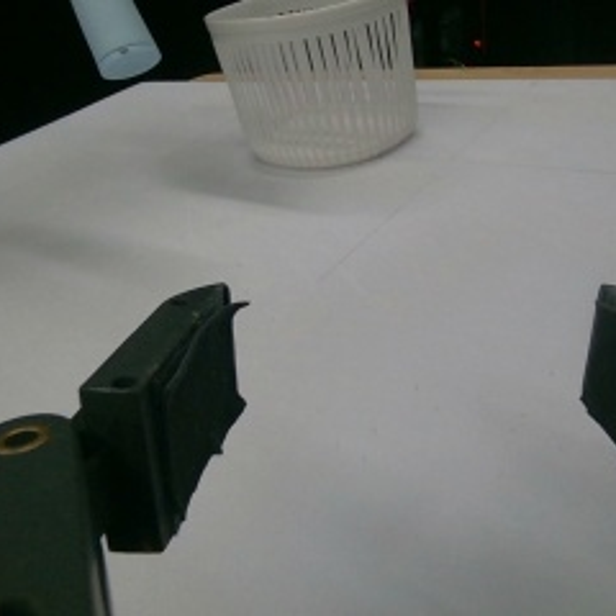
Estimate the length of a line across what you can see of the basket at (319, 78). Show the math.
Real size ≈ 11.8 cm
Opposite edges: (229, 84), (414, 84)
Size in pixels = 414 - 229 = 185 px
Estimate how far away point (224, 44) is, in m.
0.337
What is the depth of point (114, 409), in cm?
6.8
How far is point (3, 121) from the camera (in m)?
0.739
